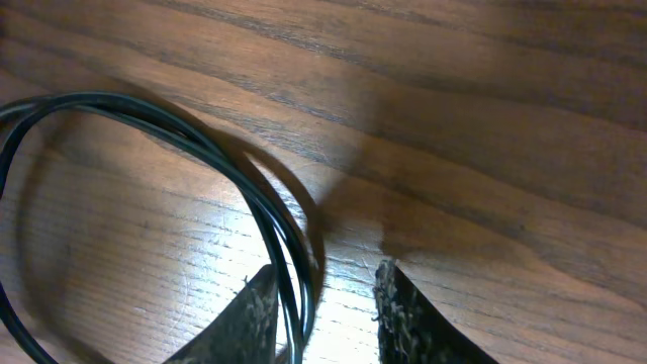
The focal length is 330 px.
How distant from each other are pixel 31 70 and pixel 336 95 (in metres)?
0.114

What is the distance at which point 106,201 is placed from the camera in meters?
0.124

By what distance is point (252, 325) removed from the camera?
6.5 centimetres

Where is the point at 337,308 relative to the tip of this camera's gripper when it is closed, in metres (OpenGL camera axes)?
(0.006, -0.010, -0.019)

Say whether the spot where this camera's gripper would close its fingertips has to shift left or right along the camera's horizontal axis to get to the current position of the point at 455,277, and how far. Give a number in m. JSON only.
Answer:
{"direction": "right", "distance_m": 0.043}

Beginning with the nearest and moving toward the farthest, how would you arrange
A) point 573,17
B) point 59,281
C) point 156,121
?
point 573,17 → point 156,121 → point 59,281

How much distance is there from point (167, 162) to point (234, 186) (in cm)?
2.6

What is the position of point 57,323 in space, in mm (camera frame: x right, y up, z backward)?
(-113, -61, -139)

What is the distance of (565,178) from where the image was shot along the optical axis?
0.094 metres

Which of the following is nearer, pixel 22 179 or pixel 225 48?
pixel 225 48

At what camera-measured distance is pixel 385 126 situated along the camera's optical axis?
10.1cm

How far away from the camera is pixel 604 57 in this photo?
0.087 meters

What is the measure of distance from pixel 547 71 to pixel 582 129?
1.9 cm

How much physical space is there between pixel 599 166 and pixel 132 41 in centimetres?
15.1

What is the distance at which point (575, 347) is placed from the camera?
0.332 ft

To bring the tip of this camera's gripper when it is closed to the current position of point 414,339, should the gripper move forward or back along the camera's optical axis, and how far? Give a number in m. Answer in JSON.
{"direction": "back", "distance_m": 0.031}

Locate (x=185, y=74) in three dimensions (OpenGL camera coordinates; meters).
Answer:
(-0.045, 0.036, -0.110)

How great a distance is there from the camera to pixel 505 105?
0.093 metres

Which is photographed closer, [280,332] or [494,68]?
[494,68]

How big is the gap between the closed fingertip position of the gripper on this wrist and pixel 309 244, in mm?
22

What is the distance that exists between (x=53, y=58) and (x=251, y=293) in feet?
0.380

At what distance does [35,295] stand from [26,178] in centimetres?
5.1

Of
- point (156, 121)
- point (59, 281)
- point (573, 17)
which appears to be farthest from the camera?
point (59, 281)

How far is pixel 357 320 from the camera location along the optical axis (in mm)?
113

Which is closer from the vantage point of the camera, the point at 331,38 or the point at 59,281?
the point at 331,38

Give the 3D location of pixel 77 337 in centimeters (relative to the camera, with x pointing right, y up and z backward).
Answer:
(-10.4, -6.7, -13.9)

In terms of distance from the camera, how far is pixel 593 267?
0.096 metres
